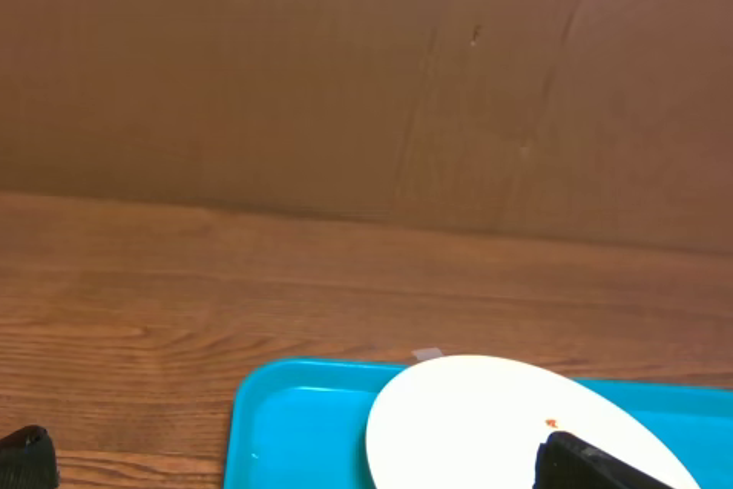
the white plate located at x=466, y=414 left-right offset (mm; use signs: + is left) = -114
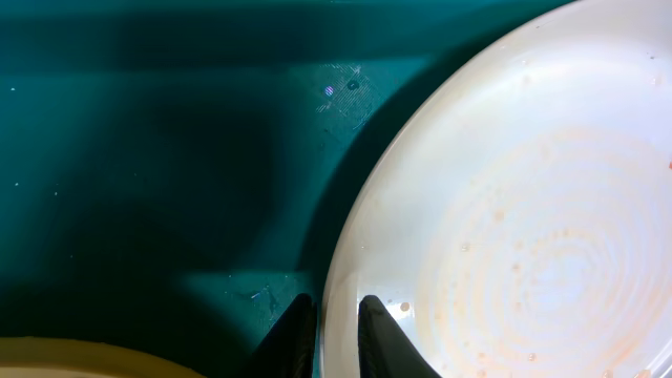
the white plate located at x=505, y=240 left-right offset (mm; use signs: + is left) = -57
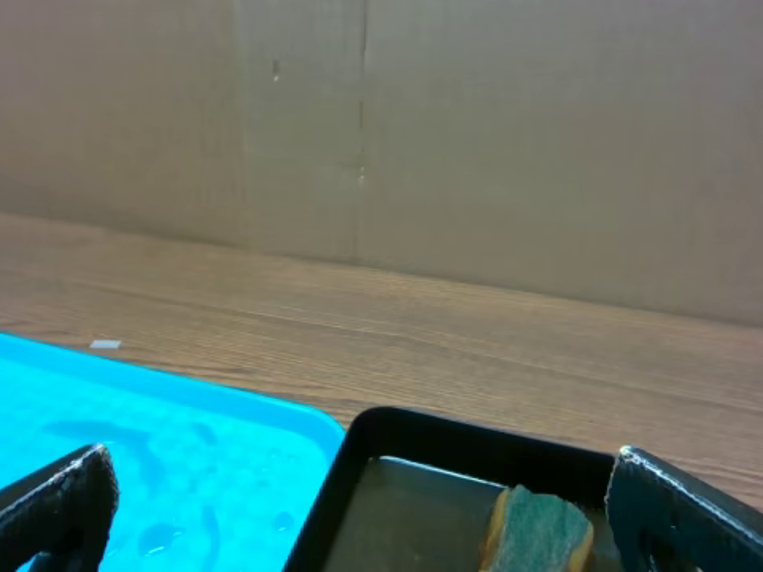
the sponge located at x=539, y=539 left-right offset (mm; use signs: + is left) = -93
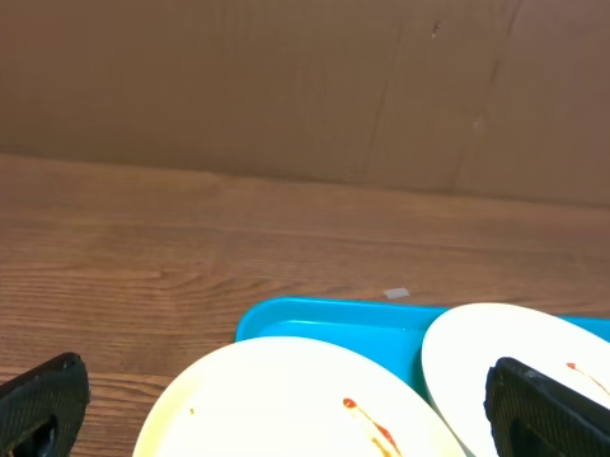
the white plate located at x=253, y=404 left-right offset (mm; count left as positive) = +22
